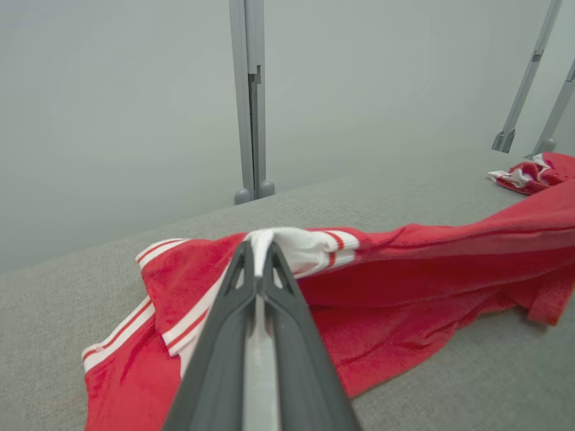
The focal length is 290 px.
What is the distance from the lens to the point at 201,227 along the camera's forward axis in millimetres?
356

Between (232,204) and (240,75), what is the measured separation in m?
0.29

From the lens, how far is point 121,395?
0.518ft

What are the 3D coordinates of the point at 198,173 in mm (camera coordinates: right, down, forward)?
(-196, -92, 638)

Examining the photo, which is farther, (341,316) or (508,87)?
(508,87)

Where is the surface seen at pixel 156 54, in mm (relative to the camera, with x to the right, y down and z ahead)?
(-227, -279, 499)

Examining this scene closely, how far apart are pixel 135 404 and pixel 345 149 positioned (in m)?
0.78

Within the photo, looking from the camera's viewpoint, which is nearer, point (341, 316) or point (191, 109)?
point (341, 316)

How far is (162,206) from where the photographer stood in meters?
0.63

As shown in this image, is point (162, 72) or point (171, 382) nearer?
point (171, 382)

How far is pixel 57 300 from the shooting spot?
0.815 feet

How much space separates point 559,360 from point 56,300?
411 millimetres

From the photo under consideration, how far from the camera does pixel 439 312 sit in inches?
8.54

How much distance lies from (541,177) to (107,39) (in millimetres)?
667

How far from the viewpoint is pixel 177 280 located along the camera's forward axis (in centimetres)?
21.6

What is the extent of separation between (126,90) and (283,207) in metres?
0.36

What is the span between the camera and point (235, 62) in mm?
575

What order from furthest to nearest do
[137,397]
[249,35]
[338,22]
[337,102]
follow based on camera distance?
[337,102], [338,22], [249,35], [137,397]

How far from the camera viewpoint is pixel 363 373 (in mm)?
191

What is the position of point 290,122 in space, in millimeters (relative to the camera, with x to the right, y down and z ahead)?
(5, -220, 707)

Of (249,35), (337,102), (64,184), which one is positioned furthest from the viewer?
(337,102)

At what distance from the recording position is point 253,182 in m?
0.73

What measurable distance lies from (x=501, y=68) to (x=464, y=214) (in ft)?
2.97
